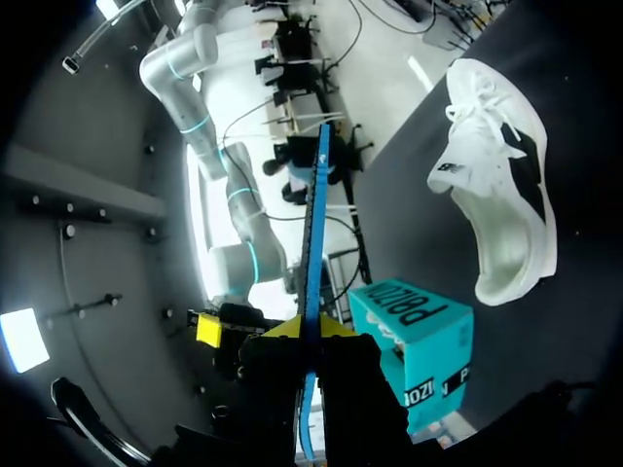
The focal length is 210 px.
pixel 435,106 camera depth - 25.7 cm
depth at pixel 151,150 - 255.5 cm
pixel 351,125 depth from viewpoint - 245.7 cm
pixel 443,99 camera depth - 23.1 cm
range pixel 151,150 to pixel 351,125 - 338.4 cm
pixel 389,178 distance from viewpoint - 52.4 cm
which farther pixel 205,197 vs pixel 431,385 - Pixel 205,197
